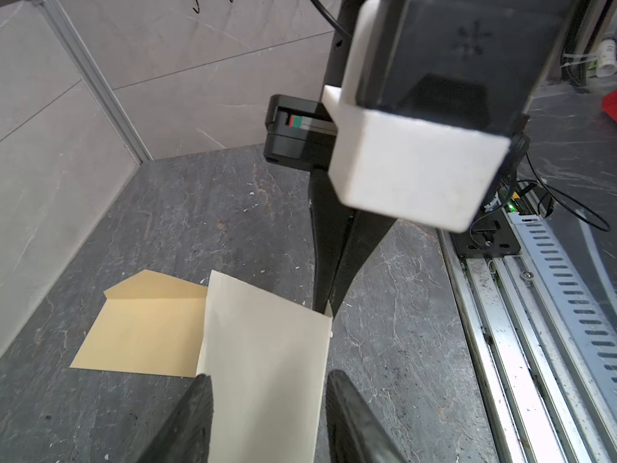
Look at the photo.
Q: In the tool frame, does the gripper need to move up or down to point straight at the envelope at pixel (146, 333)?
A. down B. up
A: A.
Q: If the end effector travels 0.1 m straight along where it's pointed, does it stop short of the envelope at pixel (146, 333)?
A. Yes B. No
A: A.
